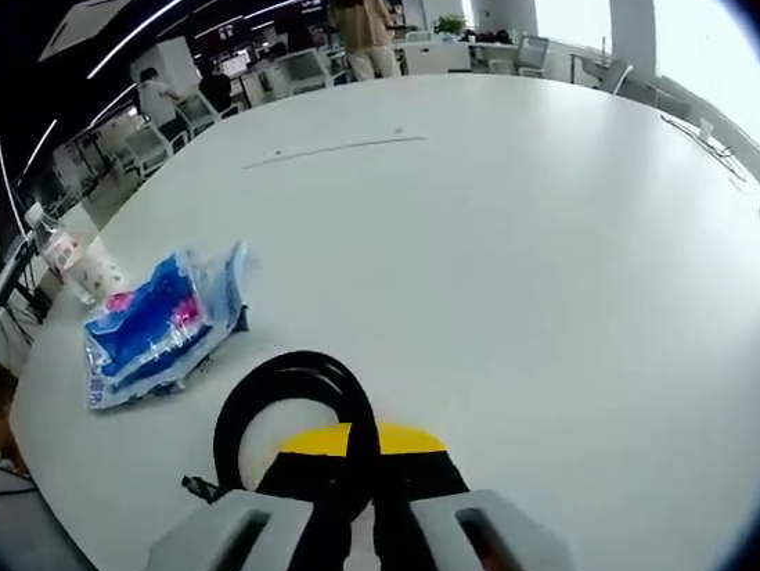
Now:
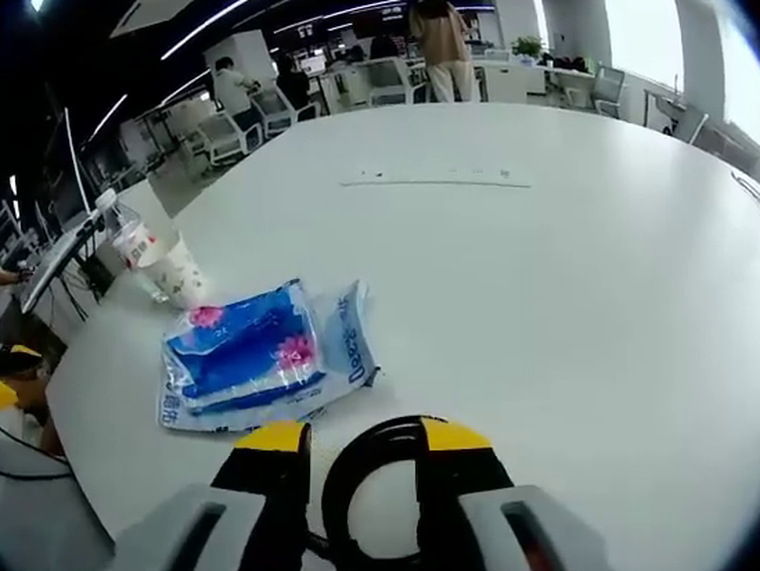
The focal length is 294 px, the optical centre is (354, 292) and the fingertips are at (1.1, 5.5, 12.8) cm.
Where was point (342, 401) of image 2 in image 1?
[224, 347]
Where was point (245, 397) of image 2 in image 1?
[149, 362]
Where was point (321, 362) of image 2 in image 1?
[207, 316]
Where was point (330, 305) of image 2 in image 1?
[218, 267]
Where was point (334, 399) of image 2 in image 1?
[215, 346]
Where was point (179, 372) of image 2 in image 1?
[97, 352]
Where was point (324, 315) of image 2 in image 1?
[213, 275]
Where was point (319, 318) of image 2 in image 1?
[208, 279]
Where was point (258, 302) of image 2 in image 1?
[154, 275]
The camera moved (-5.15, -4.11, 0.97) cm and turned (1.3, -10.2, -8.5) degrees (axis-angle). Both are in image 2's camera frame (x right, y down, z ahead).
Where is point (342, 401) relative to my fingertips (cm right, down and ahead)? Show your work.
In image 1: (224, 347)
Lens distortion: too large to triangulate
Depth ≈ 19.7 cm
Right of the camera ≈ -0.8 cm
Down from the camera ≈ 7.7 cm
Offset = (right, down, depth) − fingertips = (-0.8, 7.7, 19.7) − (1.1, 5.5, 12.8) = (-1.9, 2.2, 6.9) cm
Would the fingertips close on that exact spot? no
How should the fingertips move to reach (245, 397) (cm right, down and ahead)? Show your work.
In image 1: (149, 362)
Lens distortion: noticeable, but triangulation still works here
Without the rotation = (149, 362) rotated by (-1.3, 10.2, 8.5) degrees = (211, 337)
Disparity in y = 337 − 397 = -60 px
Pixels from centre = 337 − 292 = 45 px
Depth = (focal length × move down − pixels from centre × move ahead) ÷ disparity = (294 × (-4.11) − 45 × 0.97) ÷ (-60) = (-1208.34 − 43.65) ÷ (-60) = -1251.99 ÷ (-60) = 20.9 cm
Right of the camera ≈ -8.5 cm
Down from the camera ≈ 8.2 cm
Offset = (right, down, depth) − fingertips = (-8.5, 8.2, 20.9) − (1.1, 5.5, 12.8) = (-9.6, 2.7, 8.1) cm
Would the fingertips close on that exact spot? no
